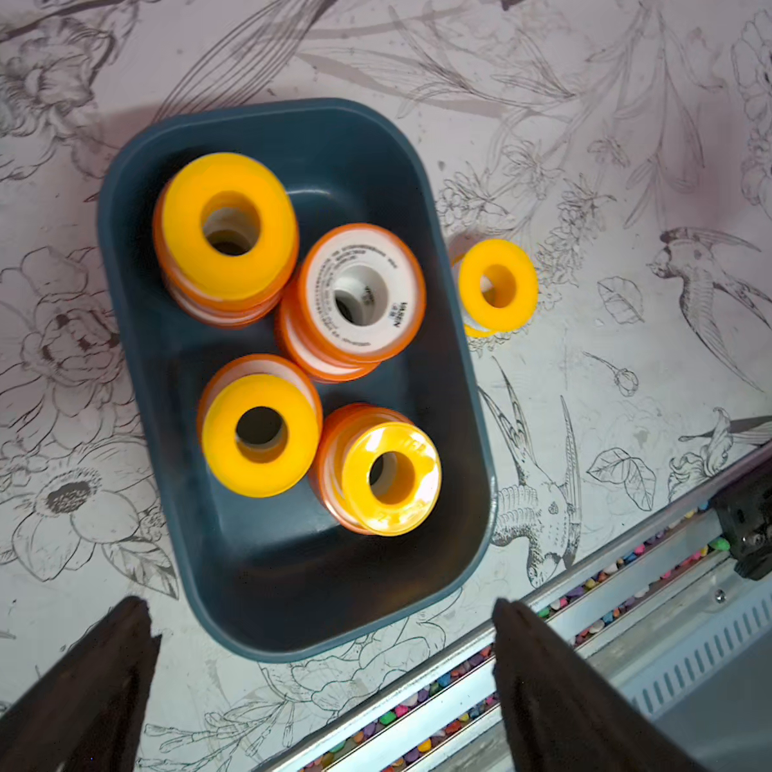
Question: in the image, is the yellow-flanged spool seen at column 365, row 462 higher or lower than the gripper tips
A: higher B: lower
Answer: A

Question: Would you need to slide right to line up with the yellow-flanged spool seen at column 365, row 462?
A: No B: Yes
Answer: B

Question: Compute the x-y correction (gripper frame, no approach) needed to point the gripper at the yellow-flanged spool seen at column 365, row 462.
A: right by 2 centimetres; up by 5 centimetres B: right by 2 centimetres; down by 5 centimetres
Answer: B

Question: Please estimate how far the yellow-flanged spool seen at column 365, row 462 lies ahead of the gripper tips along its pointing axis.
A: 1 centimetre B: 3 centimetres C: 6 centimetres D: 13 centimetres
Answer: D

